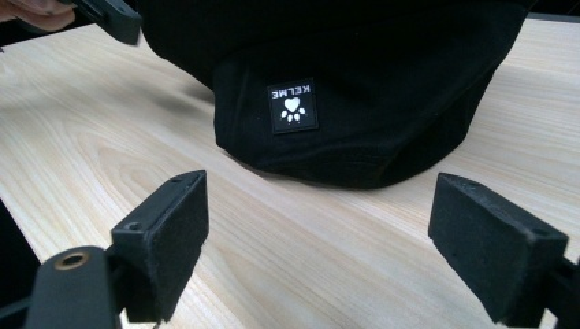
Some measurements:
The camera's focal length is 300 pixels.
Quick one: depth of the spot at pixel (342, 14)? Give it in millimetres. About 165 mm
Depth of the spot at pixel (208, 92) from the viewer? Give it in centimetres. About 31 cm
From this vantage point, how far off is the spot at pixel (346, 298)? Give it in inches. About 5 in
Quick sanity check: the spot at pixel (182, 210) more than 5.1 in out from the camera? Nope
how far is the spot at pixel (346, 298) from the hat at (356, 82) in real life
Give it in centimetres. About 12 cm
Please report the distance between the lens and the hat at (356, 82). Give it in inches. About 7 in
